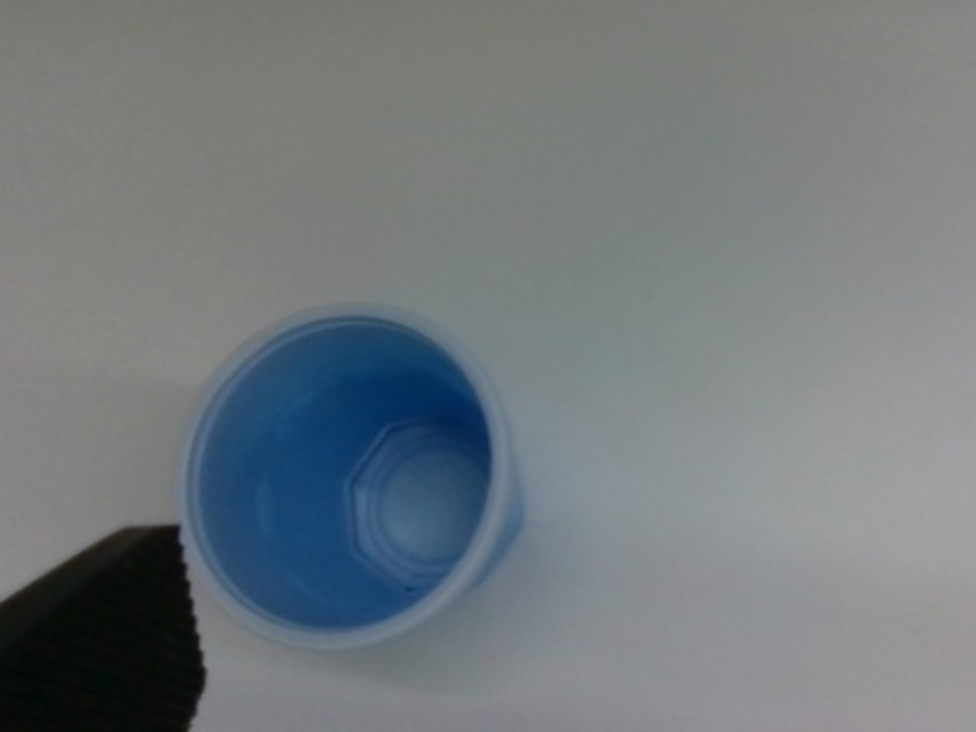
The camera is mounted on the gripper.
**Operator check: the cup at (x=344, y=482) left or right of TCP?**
Left

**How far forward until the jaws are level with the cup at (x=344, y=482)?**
About 6.4 inches

